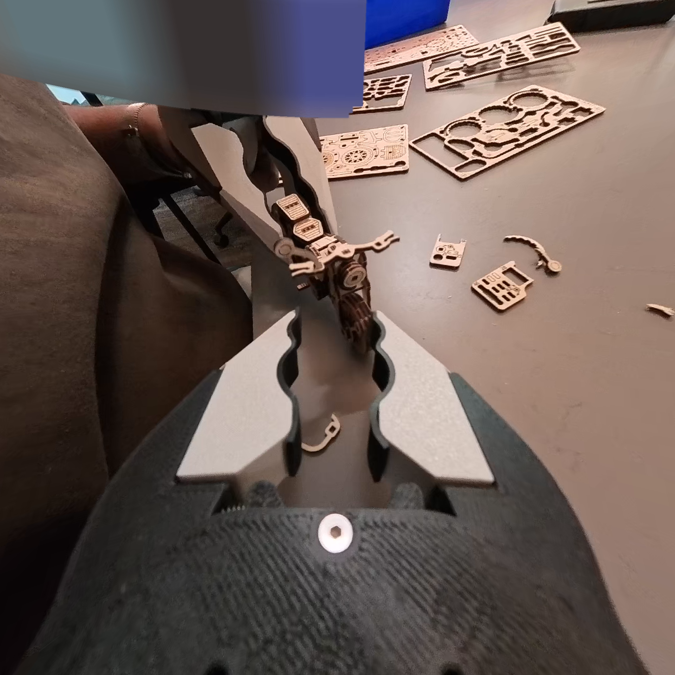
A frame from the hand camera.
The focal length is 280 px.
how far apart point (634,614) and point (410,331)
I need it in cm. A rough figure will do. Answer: 15 cm
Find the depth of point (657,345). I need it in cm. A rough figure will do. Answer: It's 16 cm away.
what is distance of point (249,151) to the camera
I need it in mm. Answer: Roughly 214 mm.
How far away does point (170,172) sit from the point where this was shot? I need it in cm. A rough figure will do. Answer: Depth: 27 cm.
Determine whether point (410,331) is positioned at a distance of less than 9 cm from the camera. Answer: no
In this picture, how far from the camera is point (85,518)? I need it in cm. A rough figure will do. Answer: Around 12 cm.
